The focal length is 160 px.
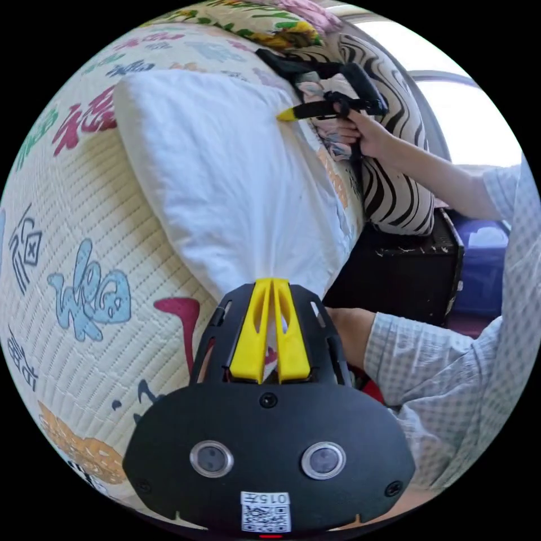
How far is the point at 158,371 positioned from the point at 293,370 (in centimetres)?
13.6

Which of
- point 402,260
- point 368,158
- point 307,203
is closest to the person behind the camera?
point 307,203

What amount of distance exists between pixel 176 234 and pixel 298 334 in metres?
0.114

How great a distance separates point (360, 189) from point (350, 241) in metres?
0.251

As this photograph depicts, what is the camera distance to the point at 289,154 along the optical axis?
213mm

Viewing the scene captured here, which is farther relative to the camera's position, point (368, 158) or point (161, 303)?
point (368, 158)

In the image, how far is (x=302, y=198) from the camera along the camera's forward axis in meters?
0.230

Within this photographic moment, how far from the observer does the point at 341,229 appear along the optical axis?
12.08 inches

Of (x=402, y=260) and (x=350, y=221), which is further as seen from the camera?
(x=402, y=260)

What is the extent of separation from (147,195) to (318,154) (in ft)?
1.135

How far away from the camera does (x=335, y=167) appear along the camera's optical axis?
34.0cm

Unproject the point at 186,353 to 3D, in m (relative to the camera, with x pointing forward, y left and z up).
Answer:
(0.129, 0.085, -0.075)

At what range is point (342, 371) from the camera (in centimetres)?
6.0

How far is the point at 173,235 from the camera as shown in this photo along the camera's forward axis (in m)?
0.110

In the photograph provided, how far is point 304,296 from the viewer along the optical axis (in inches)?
4.04

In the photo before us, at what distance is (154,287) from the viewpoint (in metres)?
0.112

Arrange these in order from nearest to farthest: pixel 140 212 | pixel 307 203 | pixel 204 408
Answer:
pixel 204 408 < pixel 140 212 < pixel 307 203

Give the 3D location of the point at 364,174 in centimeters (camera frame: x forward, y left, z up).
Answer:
(41.5, -30.2, 33.5)

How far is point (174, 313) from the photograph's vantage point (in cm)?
12.4

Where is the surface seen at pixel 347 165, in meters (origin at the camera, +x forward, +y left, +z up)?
(0.401, -0.235, 0.348)

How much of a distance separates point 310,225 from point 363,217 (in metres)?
0.344

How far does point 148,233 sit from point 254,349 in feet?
0.414

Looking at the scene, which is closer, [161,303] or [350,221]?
[161,303]
